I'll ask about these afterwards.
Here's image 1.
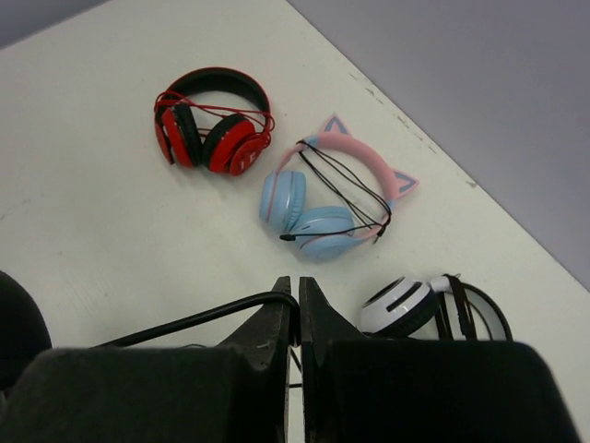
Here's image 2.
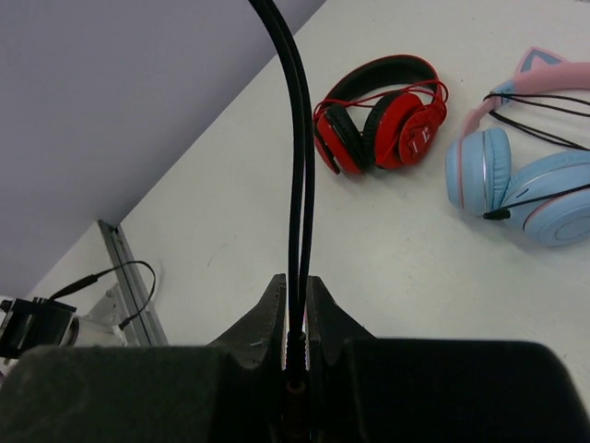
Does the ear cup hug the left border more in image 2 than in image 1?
no
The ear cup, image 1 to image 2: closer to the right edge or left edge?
right edge
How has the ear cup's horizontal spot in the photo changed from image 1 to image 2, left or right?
right
